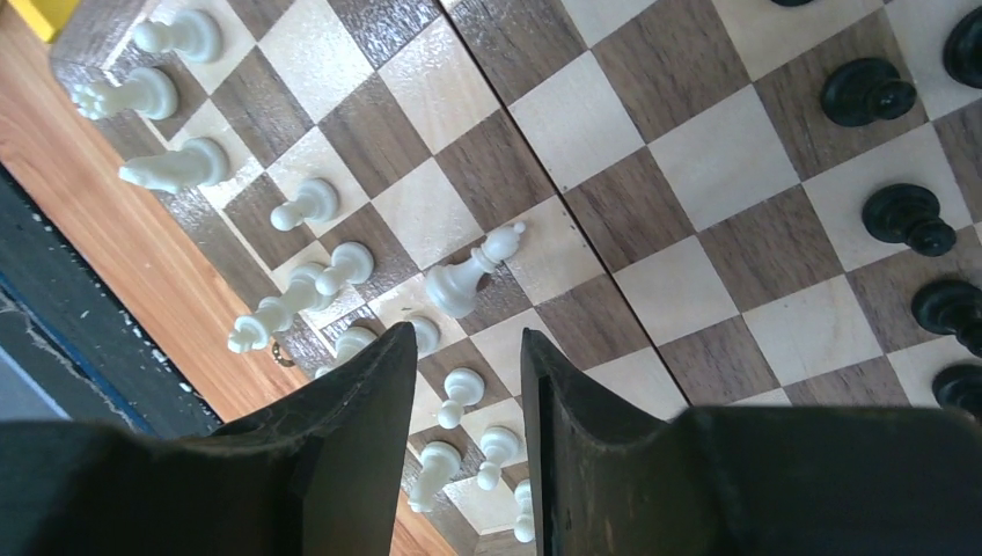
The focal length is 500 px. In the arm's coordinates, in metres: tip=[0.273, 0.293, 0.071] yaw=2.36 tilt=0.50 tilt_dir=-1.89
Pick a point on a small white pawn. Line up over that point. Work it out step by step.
Small white pawn: at (441, 456)
Going straight down, the gripper lands at: (490, 291)
Error right in the picture ≈ -0.022 m
Error up in the picture ≈ -0.081 m
Picture right, in the arm's axes = (cos(yaw), sin(yaw)) = (cos(2.36), sin(2.36)) = (-0.710, 0.704)
Picture up, in the arm's axes = (-sin(yaw), cos(yaw)) = (-0.704, -0.710)
Move = error right · picture right + error up · picture up = -0.022 · (-0.710, 0.704) + (-0.081) · (-0.704, -0.710) = (0.073, 0.042) m
Goal = tip + move = (0.273, 0.293) + (0.073, 0.042) = (0.346, 0.335) m
Distance to move = √(0.073² + 0.042²) = 0.084 m
Lined up already (within 0.02 m)? 0.084 ≥ 0.02, so no
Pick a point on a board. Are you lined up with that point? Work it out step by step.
Board: at (618, 124)
Going straight down, the gripper lands at: (490, 291)
Error right in the picture ≈ 0.038 m
Error up in the picture ≈ 0.058 m
Picture right, in the arm's axes = (cos(yaw), sin(yaw)) = (cos(2.36), sin(2.36)) = (-0.710, 0.704)
Picture up, in the arm's axes = (-sin(yaw), cos(yaw)) = (-0.704, -0.710)
Move = error right · picture right + error up · picture up = 0.038 · (-0.710, 0.704) + 0.058 · (-0.704, -0.710) = (-0.068, -0.014) m
Goal = tip + move = (0.273, 0.293) + (-0.068, -0.014) = (0.205, 0.279) m
Distance to move = √((-0.068)² + (-0.014)²) = 0.069 m
Lined up (within 0.02 m)? 0.069 ≥ 0.02, so no
